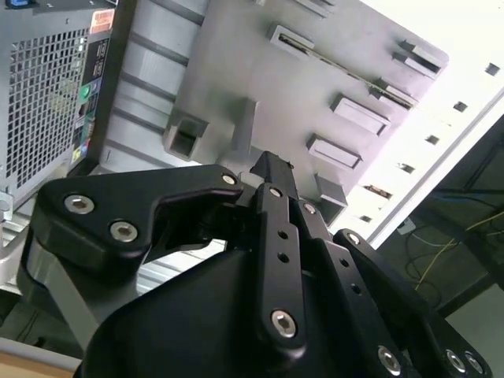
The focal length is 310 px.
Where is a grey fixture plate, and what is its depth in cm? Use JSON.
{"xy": [235, 66], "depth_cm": 29.4}
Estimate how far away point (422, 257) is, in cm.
151.0
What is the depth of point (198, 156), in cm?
34.5
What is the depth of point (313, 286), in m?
0.09
